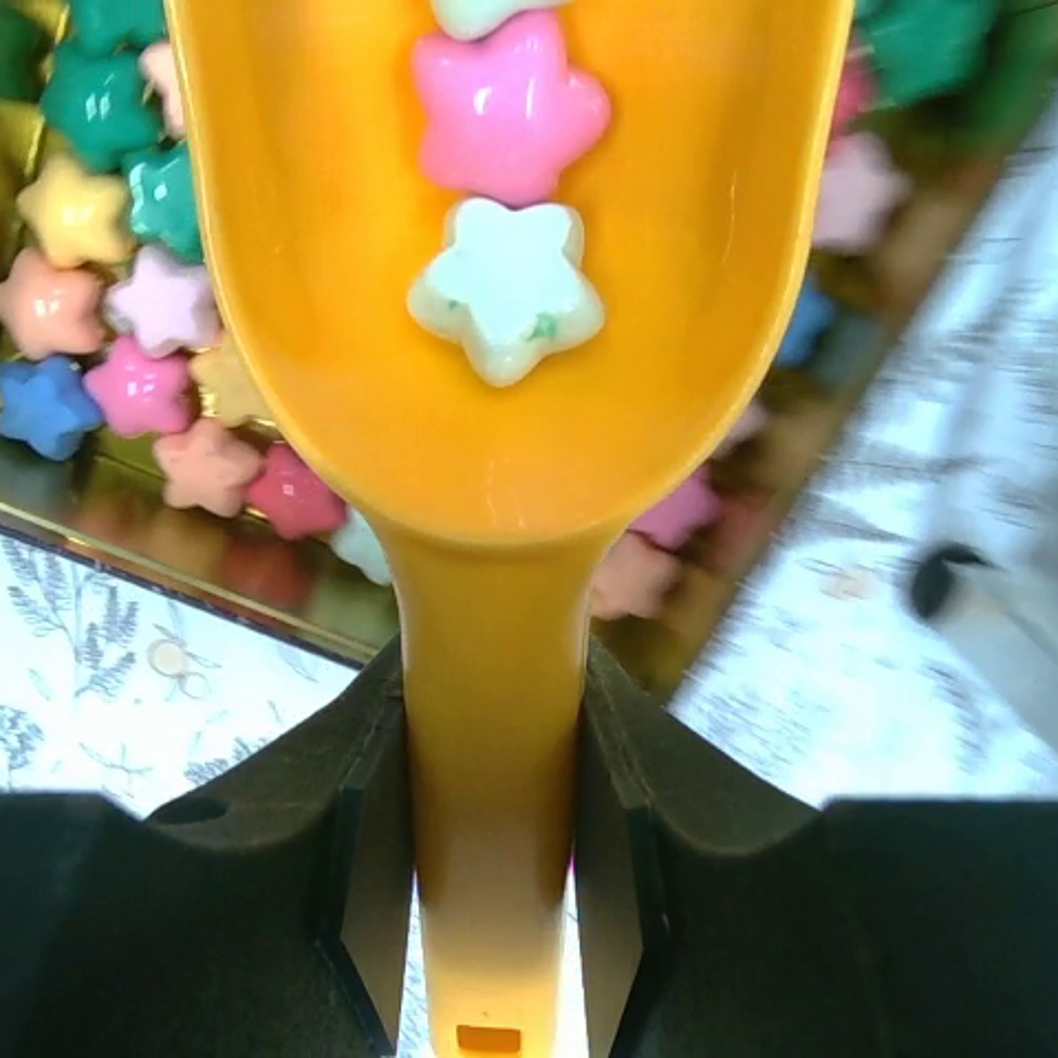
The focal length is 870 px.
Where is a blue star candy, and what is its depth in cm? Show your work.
Pixel: (51, 413)
Endpoints: (1, 408), (98, 408)
Size in the image = 98 - 1 = 97 px
Physical size ≈ 2.1 cm
Depth = focal length × physical size / size in the image = 870 × 2.1 / 97 = 18.8 cm
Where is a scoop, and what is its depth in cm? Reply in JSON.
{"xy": [497, 494], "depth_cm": 9.0}
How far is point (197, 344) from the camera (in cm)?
18.6
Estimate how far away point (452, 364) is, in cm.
9.3
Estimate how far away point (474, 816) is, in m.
0.109
